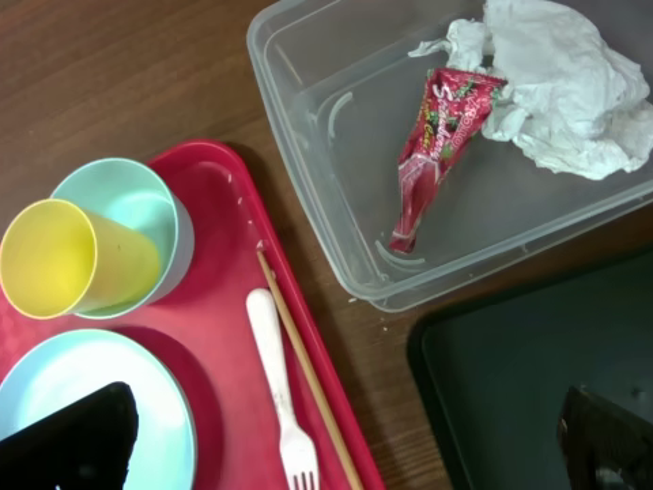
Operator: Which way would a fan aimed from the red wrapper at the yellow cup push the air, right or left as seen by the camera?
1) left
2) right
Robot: 1
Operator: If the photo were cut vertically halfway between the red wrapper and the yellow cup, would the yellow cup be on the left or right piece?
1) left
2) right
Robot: 1
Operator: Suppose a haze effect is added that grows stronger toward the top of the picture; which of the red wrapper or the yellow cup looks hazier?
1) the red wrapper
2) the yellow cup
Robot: 1
